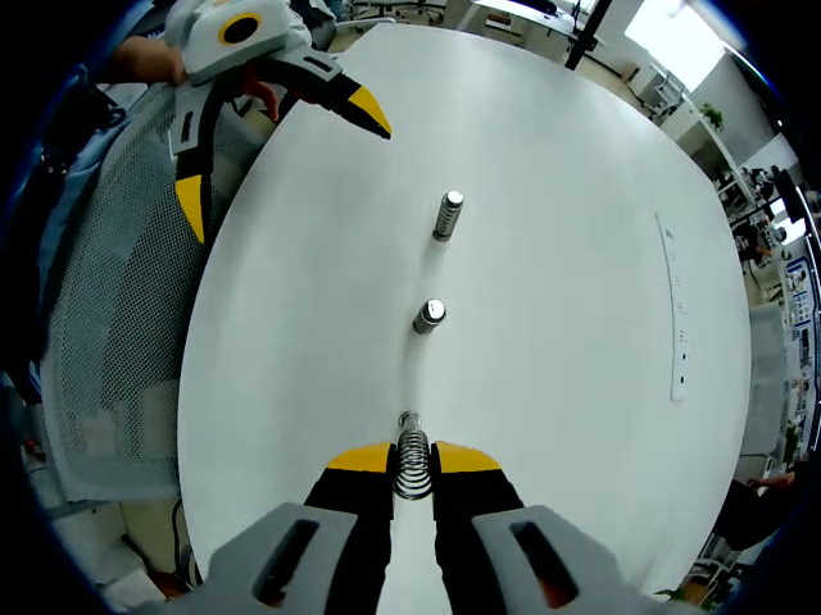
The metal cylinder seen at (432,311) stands 5.8 cm high.
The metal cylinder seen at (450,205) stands 5.8 cm high.
